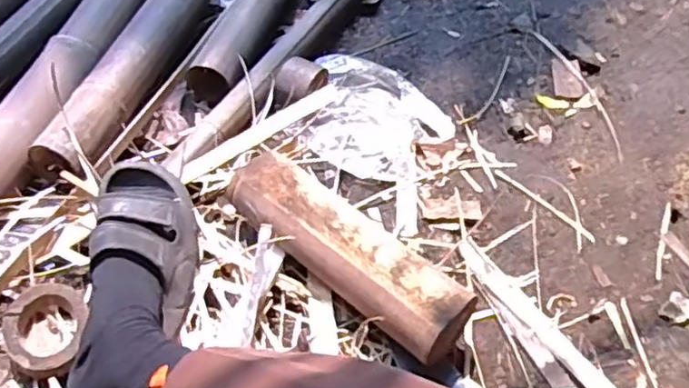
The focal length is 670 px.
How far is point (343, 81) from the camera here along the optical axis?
910 millimetres

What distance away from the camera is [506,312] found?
0.745 metres

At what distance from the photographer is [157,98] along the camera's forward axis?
89.3 centimetres

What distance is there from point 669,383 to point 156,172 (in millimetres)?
574

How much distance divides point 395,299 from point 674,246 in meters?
0.363

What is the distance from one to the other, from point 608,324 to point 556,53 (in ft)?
1.355

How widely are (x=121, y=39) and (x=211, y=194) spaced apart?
0.844ft

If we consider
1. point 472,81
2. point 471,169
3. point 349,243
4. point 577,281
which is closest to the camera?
point 349,243

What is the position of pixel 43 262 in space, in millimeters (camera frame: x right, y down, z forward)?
(-339, 77, 736)

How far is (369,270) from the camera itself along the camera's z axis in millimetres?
674

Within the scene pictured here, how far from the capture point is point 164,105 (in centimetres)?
89.7

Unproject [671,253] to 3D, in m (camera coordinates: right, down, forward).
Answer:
(0.371, 0.067, 0.799)

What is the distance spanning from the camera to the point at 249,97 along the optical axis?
2.780ft

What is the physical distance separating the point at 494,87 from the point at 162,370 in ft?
1.987

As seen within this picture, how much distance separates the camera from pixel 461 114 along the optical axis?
91.8 cm

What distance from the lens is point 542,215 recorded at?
2.670 ft

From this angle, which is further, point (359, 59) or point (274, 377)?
point (359, 59)

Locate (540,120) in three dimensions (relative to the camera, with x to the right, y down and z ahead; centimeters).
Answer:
(26.1, -9.9, 91.6)

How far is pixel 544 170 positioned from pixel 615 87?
0.637ft

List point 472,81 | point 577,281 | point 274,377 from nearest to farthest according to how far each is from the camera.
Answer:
point 274,377, point 577,281, point 472,81

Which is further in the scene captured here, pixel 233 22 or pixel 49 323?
pixel 233 22

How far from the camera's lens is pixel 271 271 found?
0.731 metres

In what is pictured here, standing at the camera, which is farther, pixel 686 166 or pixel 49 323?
pixel 686 166
